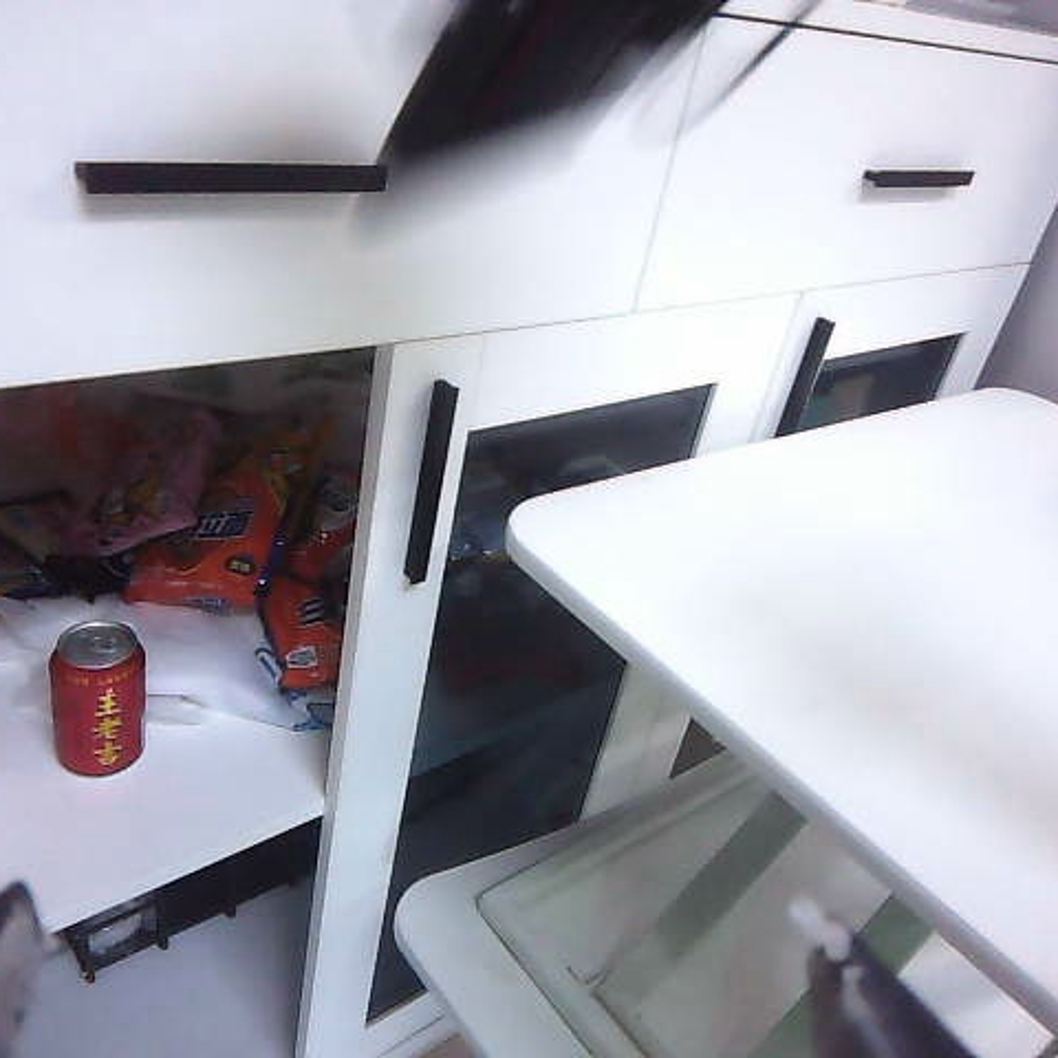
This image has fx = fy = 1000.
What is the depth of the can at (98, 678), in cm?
78.6
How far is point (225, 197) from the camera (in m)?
0.47
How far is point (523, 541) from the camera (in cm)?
63.7
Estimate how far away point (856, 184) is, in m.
0.78
